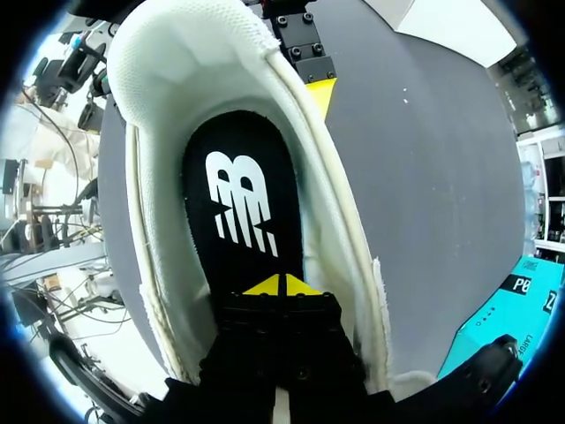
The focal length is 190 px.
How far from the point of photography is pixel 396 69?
0.12 meters

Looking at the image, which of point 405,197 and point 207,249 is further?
point 405,197

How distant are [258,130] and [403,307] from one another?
7.40 inches

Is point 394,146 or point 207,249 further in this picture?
point 394,146

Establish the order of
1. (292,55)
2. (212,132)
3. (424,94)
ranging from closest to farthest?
(292,55)
(212,132)
(424,94)

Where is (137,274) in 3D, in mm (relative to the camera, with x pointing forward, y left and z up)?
(138, 149, -67)

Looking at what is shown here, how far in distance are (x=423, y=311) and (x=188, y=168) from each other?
239mm

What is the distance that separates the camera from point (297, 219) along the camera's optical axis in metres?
0.11

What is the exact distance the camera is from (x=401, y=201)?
128 mm

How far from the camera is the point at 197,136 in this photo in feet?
0.33

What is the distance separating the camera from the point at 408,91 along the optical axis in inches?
4.93

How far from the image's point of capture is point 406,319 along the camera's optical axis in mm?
129

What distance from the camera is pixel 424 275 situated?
128 mm

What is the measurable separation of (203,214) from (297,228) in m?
0.06

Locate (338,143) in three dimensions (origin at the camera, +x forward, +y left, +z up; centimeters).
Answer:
(12.9, -4.0, 4.8)

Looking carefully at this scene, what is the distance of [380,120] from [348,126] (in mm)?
31

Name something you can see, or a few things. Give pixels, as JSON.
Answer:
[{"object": "shoe", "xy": [177, 53]}, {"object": "black insole", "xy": [239, 177]}]

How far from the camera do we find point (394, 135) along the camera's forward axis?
0.13 m
